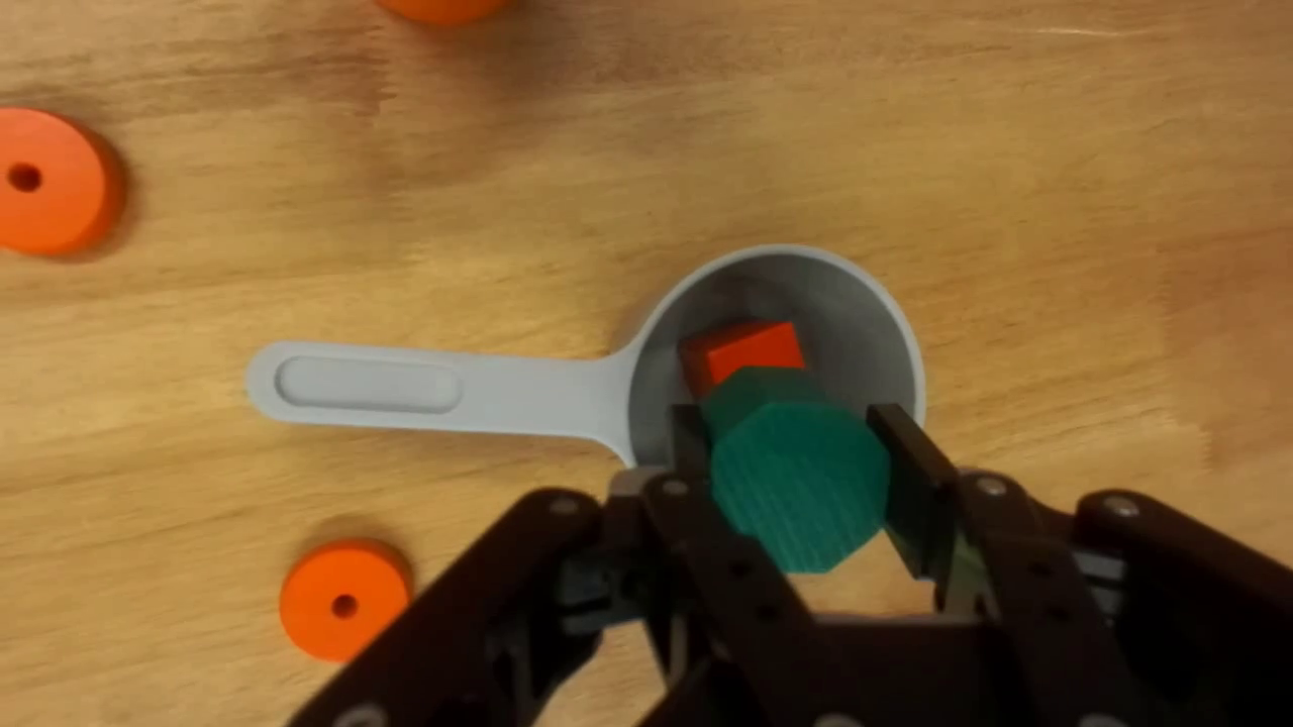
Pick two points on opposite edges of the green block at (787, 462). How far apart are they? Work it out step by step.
True span ~ 4.9 cm
Opposite edges: (713, 388), (866, 541)
Apparent span = sqrt((866 - 713)**2 + (541 - 388)**2) = 216 px
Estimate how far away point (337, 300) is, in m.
0.219
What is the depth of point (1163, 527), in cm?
11.3
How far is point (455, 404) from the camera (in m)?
0.175
